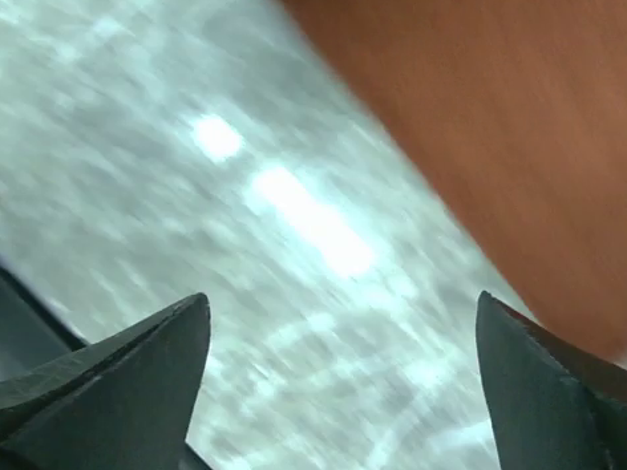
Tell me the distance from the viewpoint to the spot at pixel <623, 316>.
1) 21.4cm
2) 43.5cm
1
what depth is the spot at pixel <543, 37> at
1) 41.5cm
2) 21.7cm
2
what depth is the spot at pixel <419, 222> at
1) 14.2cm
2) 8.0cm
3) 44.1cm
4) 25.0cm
4
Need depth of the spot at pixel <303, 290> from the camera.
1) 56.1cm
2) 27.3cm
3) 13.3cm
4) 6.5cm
2
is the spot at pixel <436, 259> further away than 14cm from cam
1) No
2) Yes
2
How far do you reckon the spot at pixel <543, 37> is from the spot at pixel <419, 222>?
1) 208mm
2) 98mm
2
